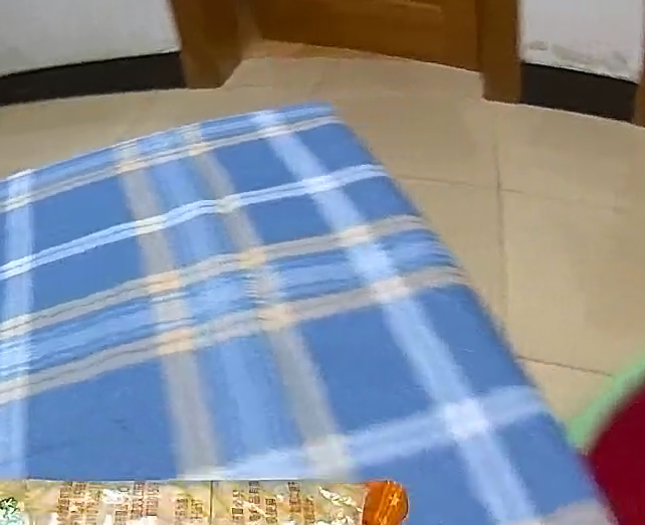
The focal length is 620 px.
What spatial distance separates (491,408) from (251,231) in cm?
13.4

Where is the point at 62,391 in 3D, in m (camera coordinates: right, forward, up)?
(-0.095, 0.210, -0.046)

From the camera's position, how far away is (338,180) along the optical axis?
311mm

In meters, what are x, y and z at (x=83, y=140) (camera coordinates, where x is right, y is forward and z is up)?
(-0.661, 1.685, 0.372)

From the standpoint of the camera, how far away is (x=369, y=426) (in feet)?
0.633

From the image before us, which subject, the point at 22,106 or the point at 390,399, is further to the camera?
the point at 22,106

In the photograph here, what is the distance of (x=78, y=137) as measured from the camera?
1701 millimetres

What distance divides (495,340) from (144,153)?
0.230 meters

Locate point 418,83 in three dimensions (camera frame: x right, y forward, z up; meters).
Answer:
(0.303, 1.783, 0.527)

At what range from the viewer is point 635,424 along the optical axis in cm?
25.4

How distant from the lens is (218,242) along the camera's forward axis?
27.4 centimetres

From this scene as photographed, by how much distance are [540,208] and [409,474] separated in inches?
47.47

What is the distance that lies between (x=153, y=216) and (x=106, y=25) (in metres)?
1.759

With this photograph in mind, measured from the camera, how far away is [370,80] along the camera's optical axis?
71.57 inches

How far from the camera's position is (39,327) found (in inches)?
9.40

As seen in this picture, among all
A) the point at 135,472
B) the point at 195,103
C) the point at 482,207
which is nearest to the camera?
the point at 135,472

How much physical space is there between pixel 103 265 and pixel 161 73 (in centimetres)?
175.8

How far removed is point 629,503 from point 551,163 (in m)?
1.264

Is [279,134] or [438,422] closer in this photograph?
[438,422]

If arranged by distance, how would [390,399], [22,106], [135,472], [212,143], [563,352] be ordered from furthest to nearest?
[22,106] > [563,352] > [212,143] > [390,399] > [135,472]

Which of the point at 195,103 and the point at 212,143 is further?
the point at 195,103

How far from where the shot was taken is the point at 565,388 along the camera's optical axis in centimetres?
91.6

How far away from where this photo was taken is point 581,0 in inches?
57.54
